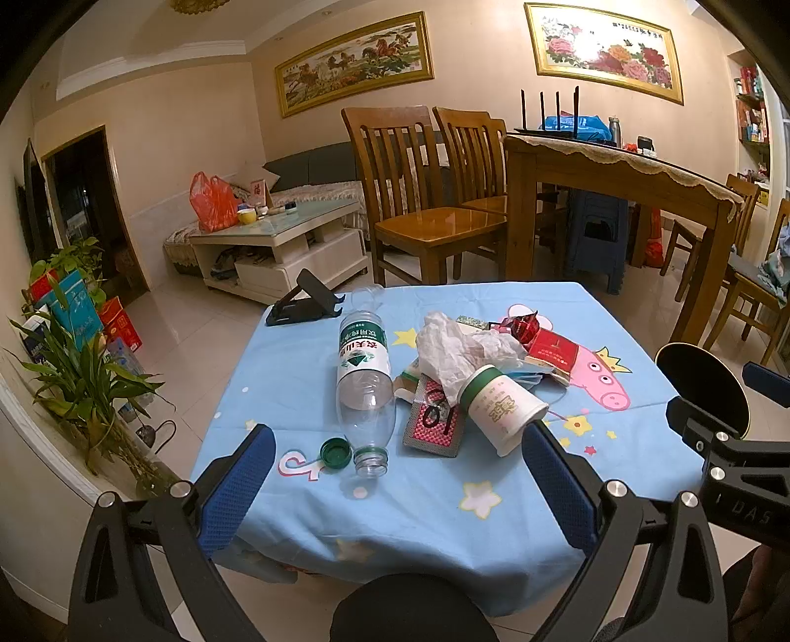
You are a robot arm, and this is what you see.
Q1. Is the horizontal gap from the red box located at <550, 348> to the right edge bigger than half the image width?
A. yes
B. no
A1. B

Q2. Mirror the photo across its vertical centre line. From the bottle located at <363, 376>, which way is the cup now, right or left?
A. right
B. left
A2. B

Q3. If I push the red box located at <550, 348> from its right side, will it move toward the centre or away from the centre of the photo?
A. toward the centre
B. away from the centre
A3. A

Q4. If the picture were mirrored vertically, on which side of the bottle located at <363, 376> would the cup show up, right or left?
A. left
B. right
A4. B

